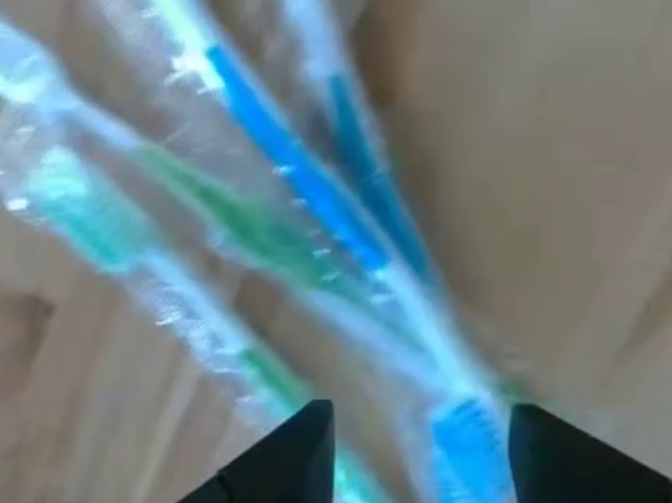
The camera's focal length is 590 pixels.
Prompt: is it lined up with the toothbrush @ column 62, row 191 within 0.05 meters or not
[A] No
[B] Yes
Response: [A] No

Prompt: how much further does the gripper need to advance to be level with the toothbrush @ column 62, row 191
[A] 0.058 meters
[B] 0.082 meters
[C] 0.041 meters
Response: [A] 0.058 meters

